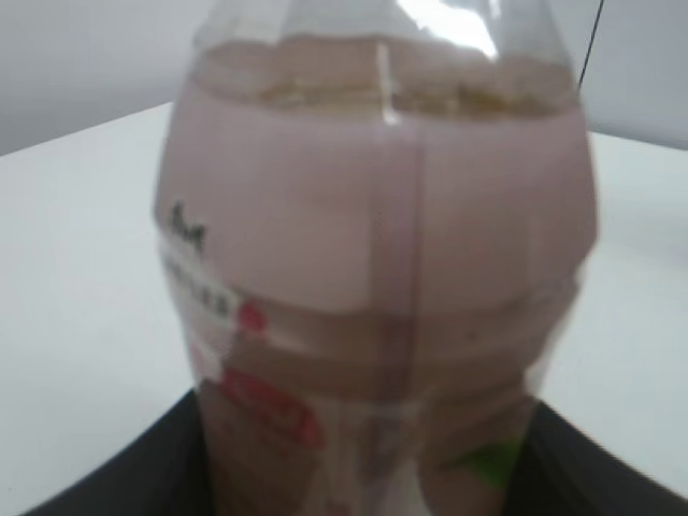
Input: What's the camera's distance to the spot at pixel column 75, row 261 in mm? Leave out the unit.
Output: 306
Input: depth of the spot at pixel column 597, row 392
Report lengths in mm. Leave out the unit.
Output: 240
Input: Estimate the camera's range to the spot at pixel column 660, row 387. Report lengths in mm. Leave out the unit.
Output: 241
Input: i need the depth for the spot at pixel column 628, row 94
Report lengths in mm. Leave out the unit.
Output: 451
